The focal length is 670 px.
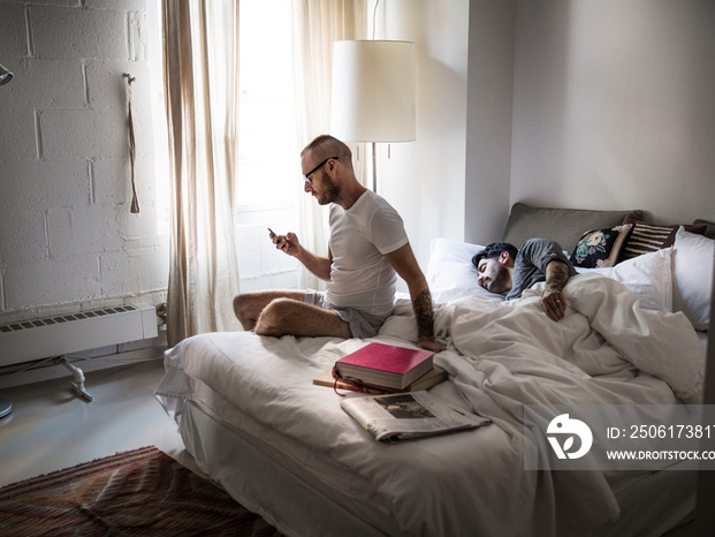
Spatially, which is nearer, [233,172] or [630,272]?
[630,272]

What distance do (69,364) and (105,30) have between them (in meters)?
1.65

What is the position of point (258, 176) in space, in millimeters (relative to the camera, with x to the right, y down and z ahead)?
(-591, -546, 3981)

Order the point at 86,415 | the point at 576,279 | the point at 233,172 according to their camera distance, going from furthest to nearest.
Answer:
the point at 233,172 → the point at 86,415 → the point at 576,279

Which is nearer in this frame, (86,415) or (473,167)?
(86,415)

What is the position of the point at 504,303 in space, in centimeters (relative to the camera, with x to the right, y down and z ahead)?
(53, 13, 244)

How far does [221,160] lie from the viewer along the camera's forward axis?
141 inches

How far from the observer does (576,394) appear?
6.11 feet

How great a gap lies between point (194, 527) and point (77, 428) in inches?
40.0

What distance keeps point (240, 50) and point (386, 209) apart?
66.7 inches

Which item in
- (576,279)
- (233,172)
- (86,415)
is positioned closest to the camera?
(576,279)

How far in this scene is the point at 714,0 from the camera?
9.26 ft

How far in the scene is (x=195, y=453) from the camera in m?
2.48

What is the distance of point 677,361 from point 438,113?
207 centimetres

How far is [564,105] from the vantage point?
11.4 ft

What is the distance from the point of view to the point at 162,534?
2036mm

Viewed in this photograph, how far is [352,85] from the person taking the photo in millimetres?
3450

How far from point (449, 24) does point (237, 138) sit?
1.28 m

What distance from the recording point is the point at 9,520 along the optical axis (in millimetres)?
2121

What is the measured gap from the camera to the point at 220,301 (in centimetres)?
364

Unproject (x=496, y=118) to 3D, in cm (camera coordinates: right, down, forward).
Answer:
(76, -82, 367)

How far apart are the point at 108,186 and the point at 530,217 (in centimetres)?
217

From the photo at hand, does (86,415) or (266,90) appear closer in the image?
(86,415)
